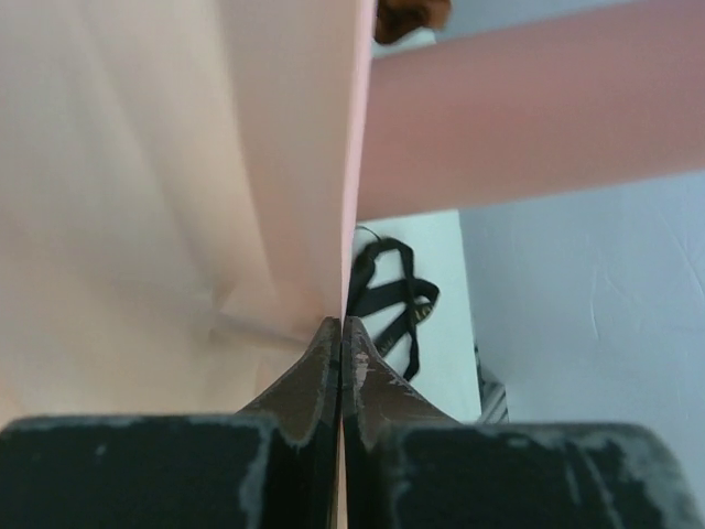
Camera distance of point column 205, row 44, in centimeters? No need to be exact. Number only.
28
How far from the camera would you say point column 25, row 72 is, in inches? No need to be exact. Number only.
8
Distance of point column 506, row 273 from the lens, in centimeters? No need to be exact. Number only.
68
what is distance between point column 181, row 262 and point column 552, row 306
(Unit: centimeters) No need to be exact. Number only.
53
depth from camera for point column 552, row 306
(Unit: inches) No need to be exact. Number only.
26
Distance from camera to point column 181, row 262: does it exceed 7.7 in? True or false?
true
